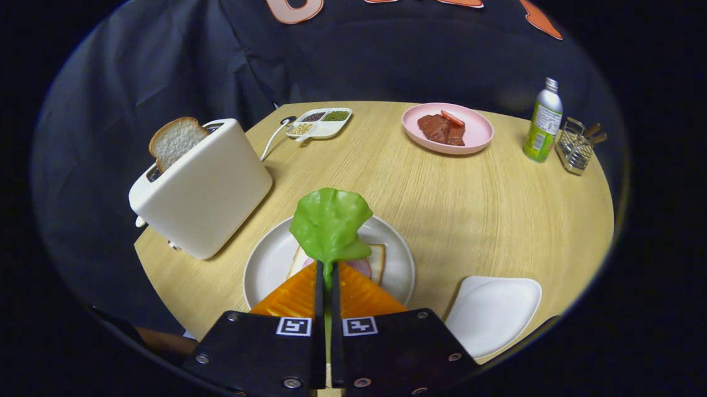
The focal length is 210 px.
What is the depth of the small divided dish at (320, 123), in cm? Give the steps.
Actual size ≈ 17.2 cm
Edges: (286, 130), (350, 117)
Apparent size = √((350 − 286)² + (130 − 117)²) = 65 px
Distance from the camera = focal length × actual size / apparent size = 210 × 17.2 / 65 = 55.6 cm
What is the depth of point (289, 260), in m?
0.234
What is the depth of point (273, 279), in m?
0.215
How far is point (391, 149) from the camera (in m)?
0.383
